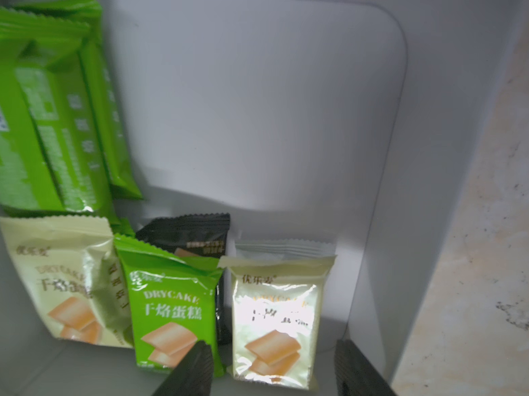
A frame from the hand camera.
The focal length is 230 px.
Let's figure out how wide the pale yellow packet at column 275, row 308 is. It measures about 1.6 inches.
